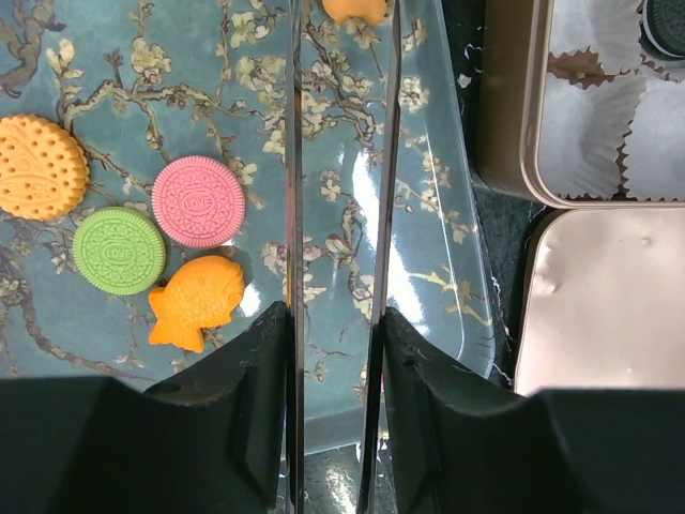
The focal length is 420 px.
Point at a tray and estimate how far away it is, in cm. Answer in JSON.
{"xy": [161, 82], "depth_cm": 19.2}
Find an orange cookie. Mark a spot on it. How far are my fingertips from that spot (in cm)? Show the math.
Where the fingertips would meet: at (338, 315), depth ≈ 14.9 cm
Orange cookie: at (44, 165), depth ≈ 18.9 cm
Ahead = object depth − fingertip depth = 18.9 − 14.9 = 4.0 cm
Right of the fingertips ≈ -13.5 cm
Down from the fingertips ≈ -6.3 cm
Straight-line distance = √(ahead² + right² + down²) = √(4.0² + (-13.5)² + (-6.3)²) = 15.4 cm
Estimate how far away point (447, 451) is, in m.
0.060
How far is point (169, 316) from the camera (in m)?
0.207
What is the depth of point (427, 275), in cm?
22.5
